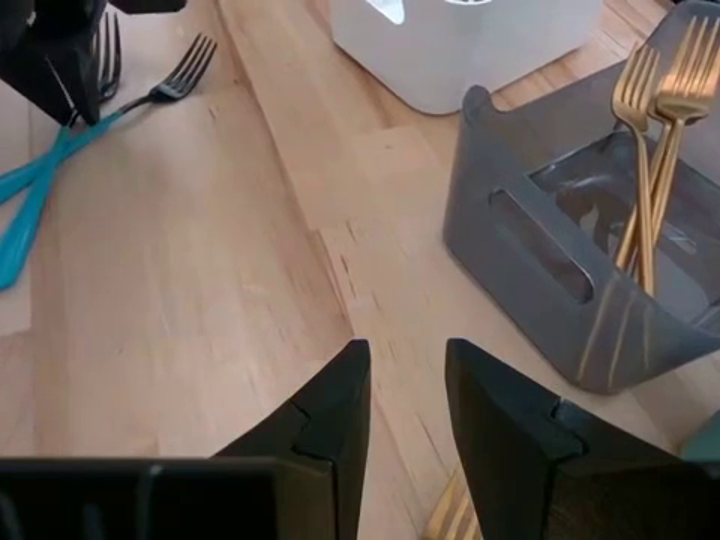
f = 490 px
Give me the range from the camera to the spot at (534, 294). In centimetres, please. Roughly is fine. About 22 cm.
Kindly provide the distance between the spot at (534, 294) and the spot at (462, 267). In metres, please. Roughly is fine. About 0.05 m.
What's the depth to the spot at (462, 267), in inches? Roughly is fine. About 10 in.
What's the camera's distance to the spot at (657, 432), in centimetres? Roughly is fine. About 21 cm.
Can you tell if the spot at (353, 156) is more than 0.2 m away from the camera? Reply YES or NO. YES.
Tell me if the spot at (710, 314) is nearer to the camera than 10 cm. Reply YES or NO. NO.
